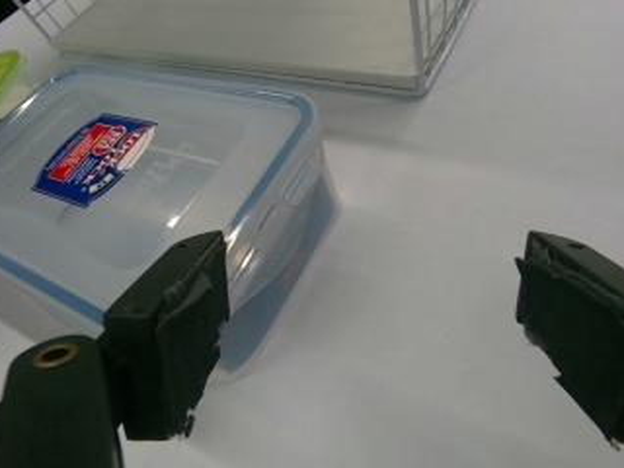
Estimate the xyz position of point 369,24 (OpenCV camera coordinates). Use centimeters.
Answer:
(4.1, -14.9, 29.9)

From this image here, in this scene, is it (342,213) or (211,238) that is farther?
(342,213)

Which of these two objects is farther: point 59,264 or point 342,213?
point 342,213

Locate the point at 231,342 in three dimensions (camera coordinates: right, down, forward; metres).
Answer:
(-0.039, 0.053, 0.209)

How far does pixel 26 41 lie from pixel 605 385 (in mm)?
600

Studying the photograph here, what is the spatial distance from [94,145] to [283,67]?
14.9 cm

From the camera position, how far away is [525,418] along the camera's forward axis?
0.515ft

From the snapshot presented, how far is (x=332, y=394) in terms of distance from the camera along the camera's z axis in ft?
0.602

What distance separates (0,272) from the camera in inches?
7.12

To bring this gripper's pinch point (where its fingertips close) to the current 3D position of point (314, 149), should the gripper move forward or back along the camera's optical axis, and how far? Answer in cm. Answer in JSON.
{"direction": "forward", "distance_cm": 6.9}

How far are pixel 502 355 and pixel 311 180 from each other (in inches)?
4.27

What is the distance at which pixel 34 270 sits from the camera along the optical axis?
0.575 ft

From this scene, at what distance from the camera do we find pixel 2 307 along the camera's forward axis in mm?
268

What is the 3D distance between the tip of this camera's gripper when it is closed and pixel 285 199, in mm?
65

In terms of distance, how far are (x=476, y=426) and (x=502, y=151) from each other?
143 mm

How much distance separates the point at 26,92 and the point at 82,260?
32.7 centimetres

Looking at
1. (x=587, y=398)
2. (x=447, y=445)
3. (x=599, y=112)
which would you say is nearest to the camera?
(x=587, y=398)

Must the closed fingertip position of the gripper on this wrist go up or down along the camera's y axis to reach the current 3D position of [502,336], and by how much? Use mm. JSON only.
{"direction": "down", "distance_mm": 37}

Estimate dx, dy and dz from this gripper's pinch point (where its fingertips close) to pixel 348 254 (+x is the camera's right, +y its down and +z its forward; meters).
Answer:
(0.003, 0.004, 0.107)

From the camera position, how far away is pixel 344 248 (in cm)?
22.1

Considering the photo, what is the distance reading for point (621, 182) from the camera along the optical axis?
197 millimetres

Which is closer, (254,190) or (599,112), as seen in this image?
(254,190)

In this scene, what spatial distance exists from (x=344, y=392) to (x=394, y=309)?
4.4cm

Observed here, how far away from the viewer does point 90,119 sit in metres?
0.222

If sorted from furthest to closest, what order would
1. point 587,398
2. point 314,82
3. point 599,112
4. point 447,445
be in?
point 314,82, point 599,112, point 447,445, point 587,398

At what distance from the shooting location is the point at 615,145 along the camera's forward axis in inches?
8.18

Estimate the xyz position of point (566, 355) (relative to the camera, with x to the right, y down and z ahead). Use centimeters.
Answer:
(5.0, 2.4, 8.0)
